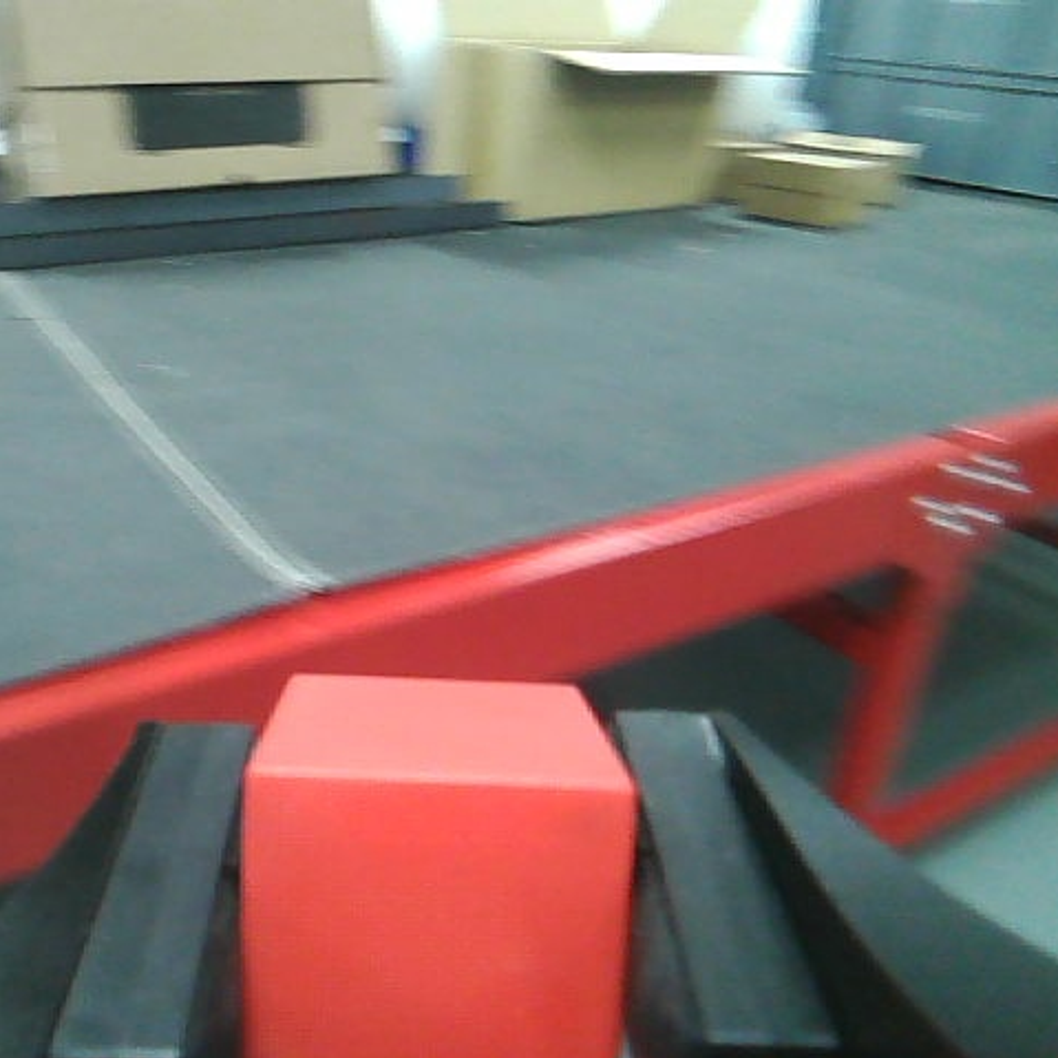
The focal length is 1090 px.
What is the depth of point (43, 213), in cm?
139.8
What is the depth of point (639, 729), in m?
0.105
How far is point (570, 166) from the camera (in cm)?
187.8
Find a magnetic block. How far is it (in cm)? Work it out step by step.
Location: (440, 864)
Endpoints: (242, 867), (633, 875)
Span in pixels = √((633 − 242)² + (875 − 867)²) = 391 px
Physical span ≈ 3.4 cm
Distance = focal length × physical span / span in pixels = 1090 × 3.4 / 391 = 9.5 cm
